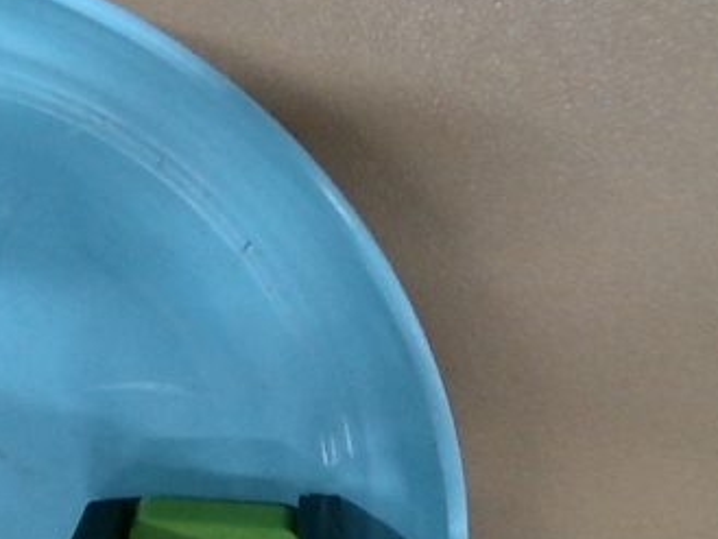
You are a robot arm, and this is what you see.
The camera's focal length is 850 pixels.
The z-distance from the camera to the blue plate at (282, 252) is 5.3 inches.
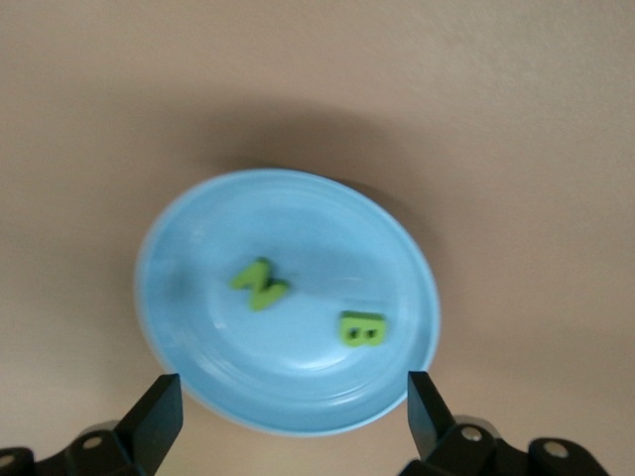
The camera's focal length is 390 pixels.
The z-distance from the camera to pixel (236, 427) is 12.6 inches.
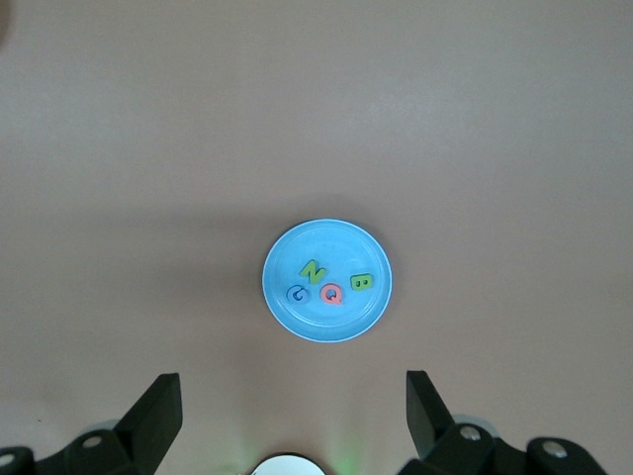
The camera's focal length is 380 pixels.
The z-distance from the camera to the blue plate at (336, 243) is 23.2 inches.
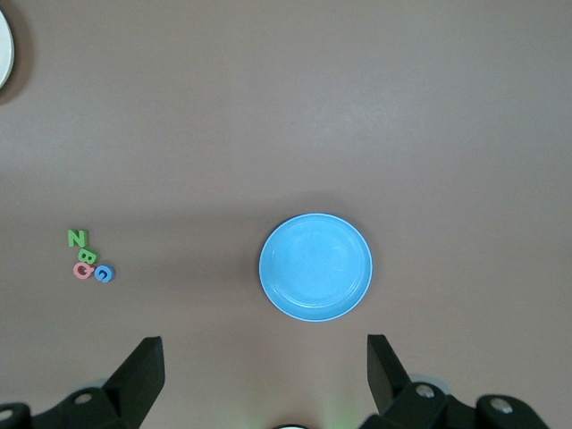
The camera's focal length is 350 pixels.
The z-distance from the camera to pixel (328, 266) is 24.5 inches.
